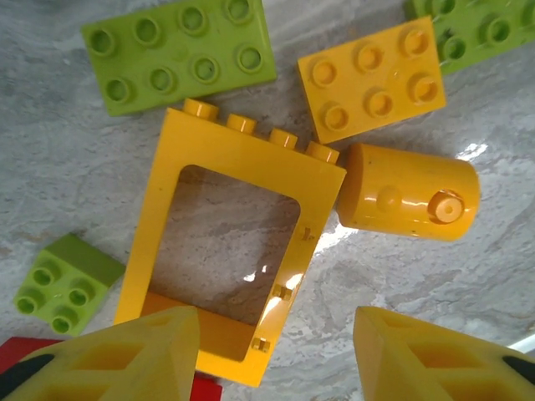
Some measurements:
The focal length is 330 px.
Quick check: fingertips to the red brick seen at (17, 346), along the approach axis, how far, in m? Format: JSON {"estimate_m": 0.04}
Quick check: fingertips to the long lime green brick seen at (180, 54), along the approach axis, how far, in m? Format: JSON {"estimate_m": 0.06}
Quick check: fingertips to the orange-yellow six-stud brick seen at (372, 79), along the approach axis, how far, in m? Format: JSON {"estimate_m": 0.05}
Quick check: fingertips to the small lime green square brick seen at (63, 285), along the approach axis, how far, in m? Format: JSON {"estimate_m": 0.04}
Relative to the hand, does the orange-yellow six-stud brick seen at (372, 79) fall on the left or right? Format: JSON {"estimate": "right"}
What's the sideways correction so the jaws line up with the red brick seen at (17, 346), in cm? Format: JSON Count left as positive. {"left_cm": 13}
